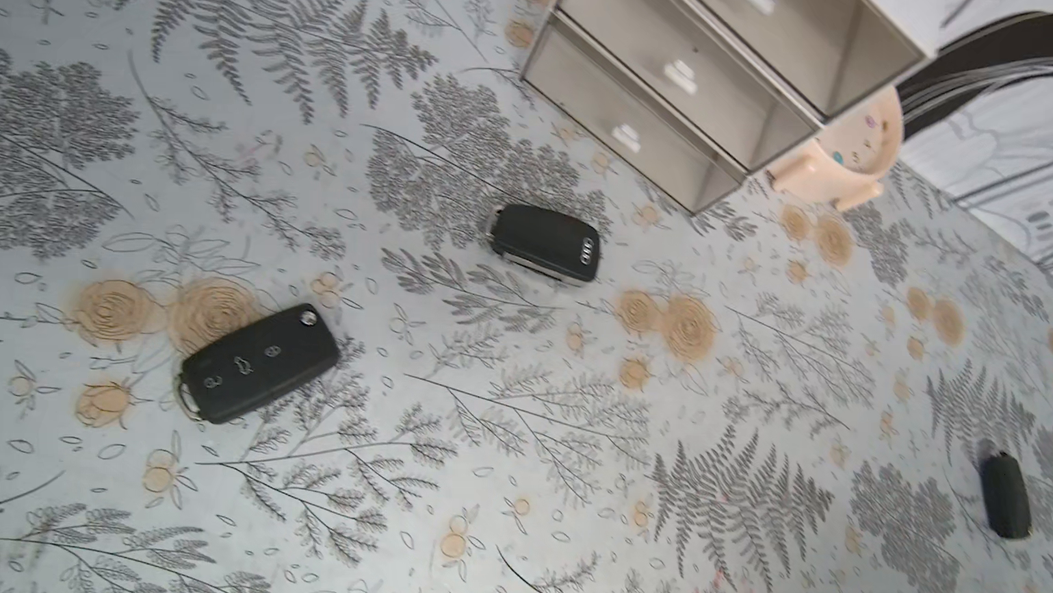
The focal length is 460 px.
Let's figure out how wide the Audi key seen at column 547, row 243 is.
Around 0.035 m.
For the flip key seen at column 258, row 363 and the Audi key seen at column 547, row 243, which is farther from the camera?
The Audi key.
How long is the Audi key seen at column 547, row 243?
Around 0.068 m.
